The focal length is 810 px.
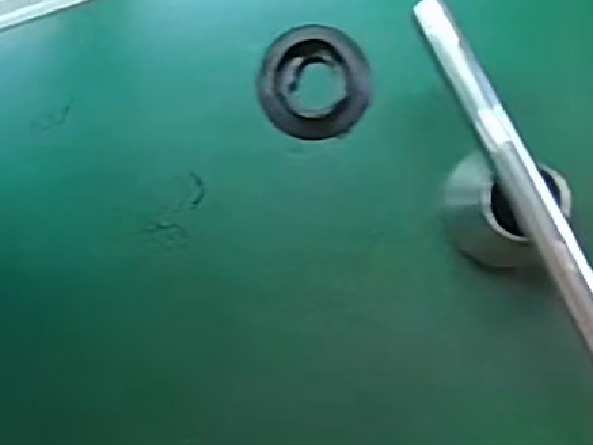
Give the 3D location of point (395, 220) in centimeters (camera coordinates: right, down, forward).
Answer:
(5.1, -0.3, 42.8)

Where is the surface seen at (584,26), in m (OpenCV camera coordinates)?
(0.150, -0.104, 0.426)

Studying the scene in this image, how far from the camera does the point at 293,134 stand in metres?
0.433

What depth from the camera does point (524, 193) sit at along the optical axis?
14.48 inches

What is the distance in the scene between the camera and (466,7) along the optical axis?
0.433 metres

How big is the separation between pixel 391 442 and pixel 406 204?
0.423 feet

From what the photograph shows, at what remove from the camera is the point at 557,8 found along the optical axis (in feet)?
1.412

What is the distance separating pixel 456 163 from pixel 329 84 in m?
0.078

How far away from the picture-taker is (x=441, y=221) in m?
0.425

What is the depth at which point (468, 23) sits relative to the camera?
431 mm

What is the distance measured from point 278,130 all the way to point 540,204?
0.463 ft

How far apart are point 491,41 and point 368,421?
21.4 centimetres

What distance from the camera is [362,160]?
1.416 feet

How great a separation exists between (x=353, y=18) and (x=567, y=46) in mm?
112

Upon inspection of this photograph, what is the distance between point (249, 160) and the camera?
43.7 centimetres

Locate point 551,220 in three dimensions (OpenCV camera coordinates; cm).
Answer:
(11.1, -0.3, 36.6)

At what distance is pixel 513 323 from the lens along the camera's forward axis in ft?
1.384

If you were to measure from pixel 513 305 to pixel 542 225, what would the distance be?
2.69 inches
